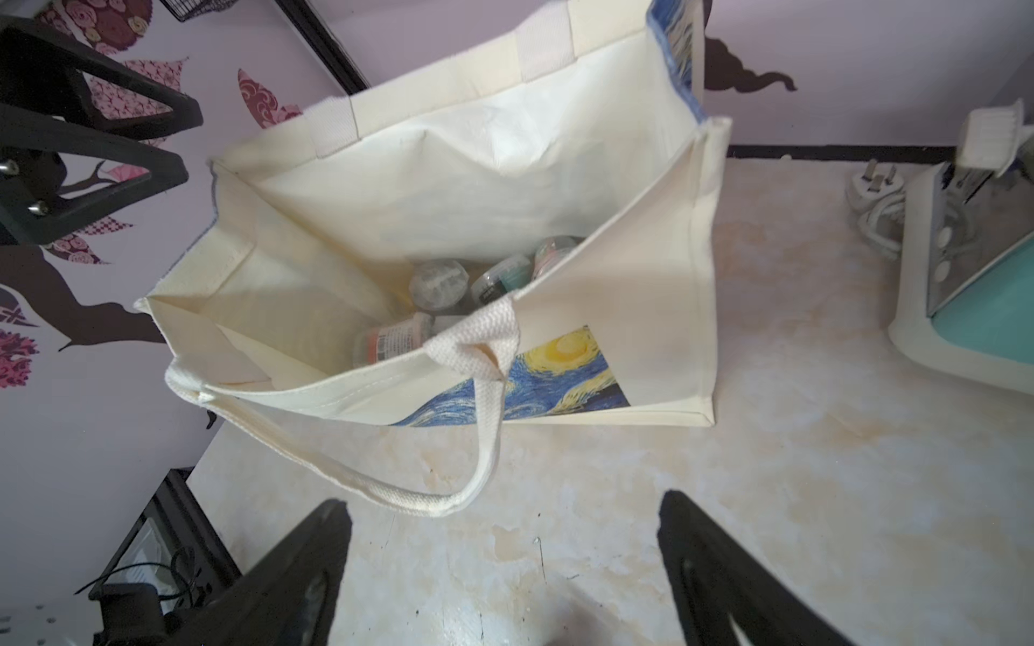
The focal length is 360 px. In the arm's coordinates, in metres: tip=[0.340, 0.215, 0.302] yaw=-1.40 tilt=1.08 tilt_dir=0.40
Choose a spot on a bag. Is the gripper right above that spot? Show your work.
Bag: at (551, 133)
Spot straight below the gripper: (638, 549)
Gap right in the picture ~ 0.010 m (measured parallel to the ground, though from here the point appears left of the landing spot)
Gap up in the picture ~ 0.225 m
Picture right, in the arm's axes = (cos(yaw), sin(yaw)) = (cos(-1.40), sin(-1.40)) = (0.170, -0.985)
Picture up, in the arm's axes = (-sin(yaw), cos(yaw)) = (0.985, 0.170)
Move = gap right * picture right + gap up * picture up = 0.010 * (0.170, -0.985) + 0.225 * (0.985, 0.170) = (0.223, 0.028) m
New position = tip + move = (0.340, 0.215) + (0.223, 0.028) = (0.563, 0.243) m
Distance to move = sqrt(0.223**2 + 0.028**2) = 0.225 m
Lined up (within 0.02 m)? 0.225 >= 0.02, so no
